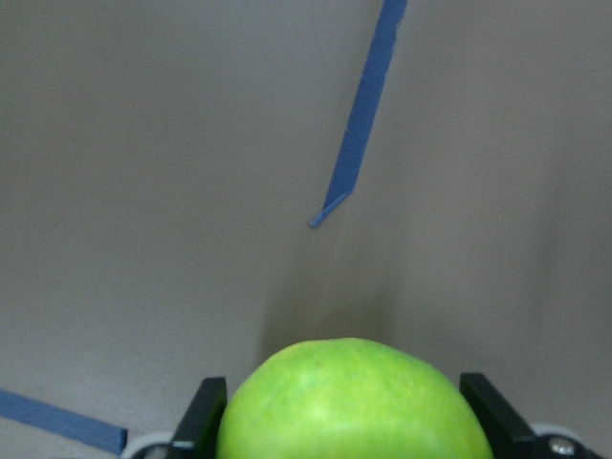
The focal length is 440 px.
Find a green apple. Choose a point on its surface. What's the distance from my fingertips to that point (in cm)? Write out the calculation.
Where the fingertips would meet: pixel (340, 390), depth ≈ 16.0 cm
Green apple: pixel (342, 397), depth ≈ 12.7 cm
Forward = object depth - fingertip depth = 12.7 - 16.0 = -3.3 cm
Right of the fingertips ≈ -0.2 cm
Down from the fingertips ≈ -1.0 cm
Distance = sqrt(forward^2 + right^2 + down^2) = sqrt((-3.3)^2 + (-0.2)^2 + (-1.0)^2) = 3.5 cm
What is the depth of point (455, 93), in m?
0.18
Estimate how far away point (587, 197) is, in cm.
17.5
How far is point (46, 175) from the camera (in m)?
0.19
